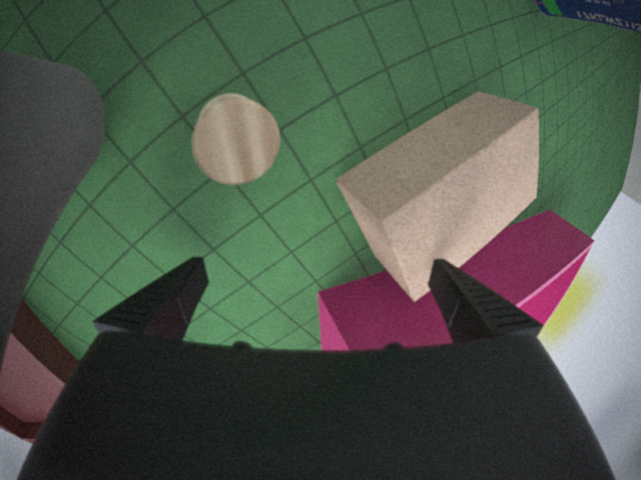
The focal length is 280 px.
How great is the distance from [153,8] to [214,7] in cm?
2.2

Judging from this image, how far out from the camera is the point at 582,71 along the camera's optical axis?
0.148 metres

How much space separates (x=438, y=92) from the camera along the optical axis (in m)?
0.119

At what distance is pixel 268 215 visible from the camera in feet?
0.408

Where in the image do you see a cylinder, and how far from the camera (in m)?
(234, 139), 0.070 m

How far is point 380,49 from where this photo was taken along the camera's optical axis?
9.9 centimetres

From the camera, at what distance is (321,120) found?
109 mm

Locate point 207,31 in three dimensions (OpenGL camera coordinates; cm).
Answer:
(-4.0, 7.4, -7.4)

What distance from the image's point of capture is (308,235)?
13.8 centimetres

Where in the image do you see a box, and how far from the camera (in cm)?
(446, 186), 9.7 cm

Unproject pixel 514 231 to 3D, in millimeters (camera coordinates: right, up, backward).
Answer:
(171, 7, -206)

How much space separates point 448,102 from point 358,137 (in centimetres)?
5.7

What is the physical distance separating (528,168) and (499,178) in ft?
0.091

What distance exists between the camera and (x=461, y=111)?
119 millimetres

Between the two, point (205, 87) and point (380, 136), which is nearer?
point (205, 87)

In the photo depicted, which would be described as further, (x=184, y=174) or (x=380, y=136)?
(x=380, y=136)

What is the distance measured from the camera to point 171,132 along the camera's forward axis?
0.089 meters

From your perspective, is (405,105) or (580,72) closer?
(405,105)

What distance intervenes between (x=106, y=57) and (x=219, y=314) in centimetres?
13.6
